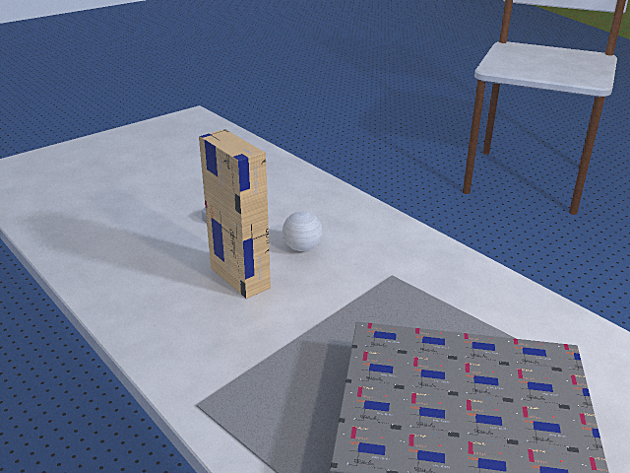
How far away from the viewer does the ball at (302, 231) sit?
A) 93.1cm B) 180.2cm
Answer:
A) 93.1cm
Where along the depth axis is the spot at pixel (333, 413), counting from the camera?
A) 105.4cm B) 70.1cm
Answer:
B) 70.1cm
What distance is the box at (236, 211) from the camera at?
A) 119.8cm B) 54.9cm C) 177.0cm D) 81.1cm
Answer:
D) 81.1cm
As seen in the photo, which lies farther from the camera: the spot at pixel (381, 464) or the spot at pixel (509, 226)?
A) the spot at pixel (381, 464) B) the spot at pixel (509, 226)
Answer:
B) the spot at pixel (509, 226)
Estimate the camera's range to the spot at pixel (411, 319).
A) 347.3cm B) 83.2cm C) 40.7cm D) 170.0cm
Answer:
B) 83.2cm
